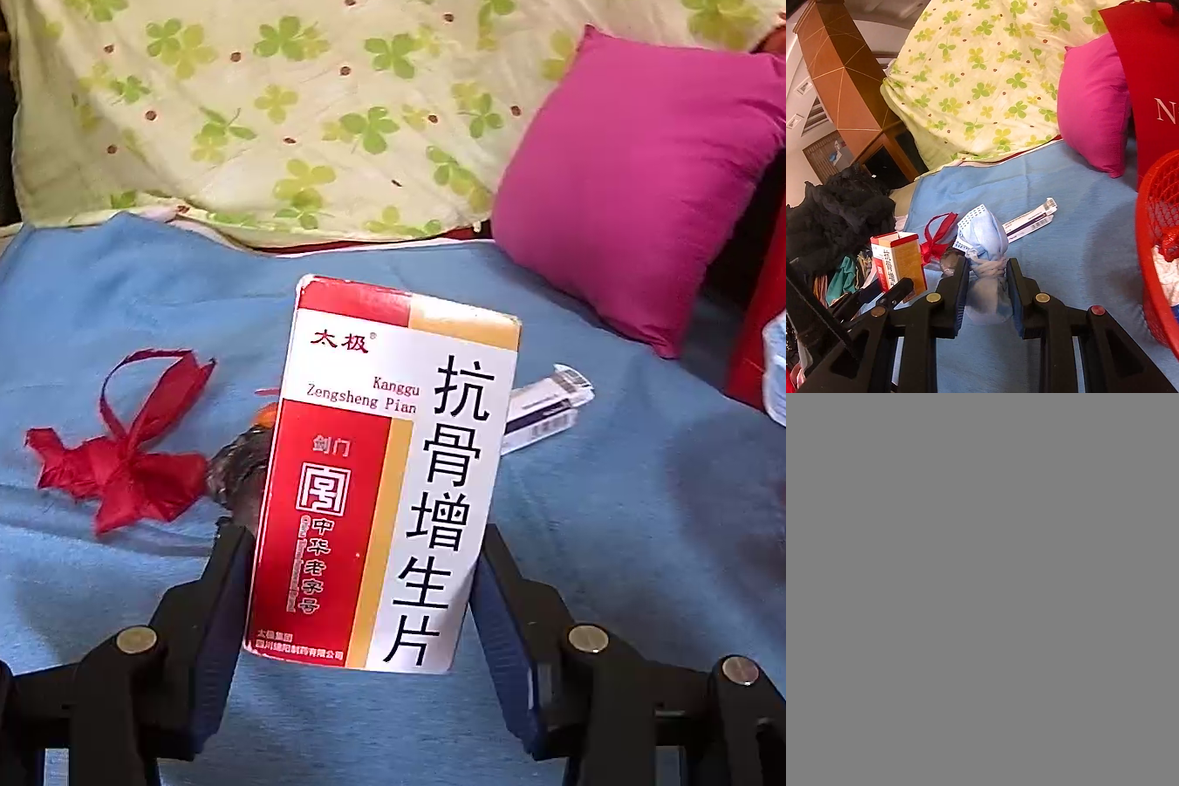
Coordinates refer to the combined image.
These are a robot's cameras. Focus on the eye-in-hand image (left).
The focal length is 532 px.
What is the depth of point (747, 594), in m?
0.231
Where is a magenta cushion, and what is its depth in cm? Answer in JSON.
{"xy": [635, 187], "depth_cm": 43.8}
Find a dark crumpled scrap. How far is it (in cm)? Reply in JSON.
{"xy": [239, 474], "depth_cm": 28.6}
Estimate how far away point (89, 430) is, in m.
0.382
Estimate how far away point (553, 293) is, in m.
0.580
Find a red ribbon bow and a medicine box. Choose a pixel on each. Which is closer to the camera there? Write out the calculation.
Red ribbon bow: at (134, 453), depth ≈ 32.5 cm
Medicine box: at (387, 474), depth ≈ 10.3 cm
Depths: 10.3 < 32.5
Closer: medicine box
